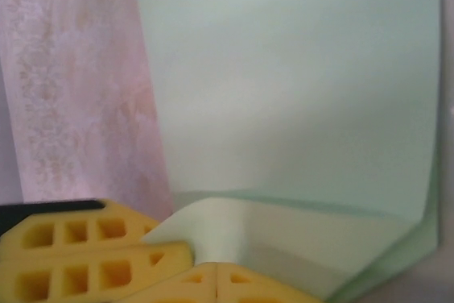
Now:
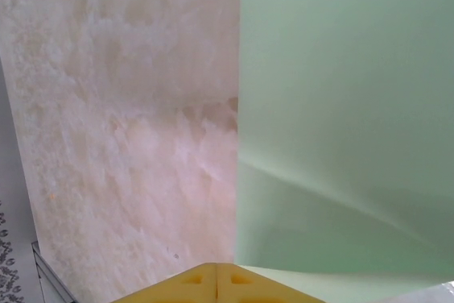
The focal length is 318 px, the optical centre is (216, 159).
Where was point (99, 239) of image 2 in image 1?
hidden
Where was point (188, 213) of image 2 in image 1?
hidden
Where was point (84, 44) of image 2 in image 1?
[53, 64]
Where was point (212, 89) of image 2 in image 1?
[140, 74]
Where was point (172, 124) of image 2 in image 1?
[115, 126]
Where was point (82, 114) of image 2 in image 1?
[56, 137]
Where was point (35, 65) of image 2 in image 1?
[26, 98]
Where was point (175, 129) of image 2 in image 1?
[118, 130]
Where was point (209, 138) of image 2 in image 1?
[143, 132]
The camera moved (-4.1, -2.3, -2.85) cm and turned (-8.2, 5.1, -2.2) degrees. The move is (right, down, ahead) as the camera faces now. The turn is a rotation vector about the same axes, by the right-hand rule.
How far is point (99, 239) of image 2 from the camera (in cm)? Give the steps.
Match in image 1: hidden, so can't triangulate
Estimated depth ≈ 31.7 cm
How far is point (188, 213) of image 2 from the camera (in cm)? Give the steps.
Match in image 1: hidden, so can't triangulate
Estimated depth ≈ 19.3 cm
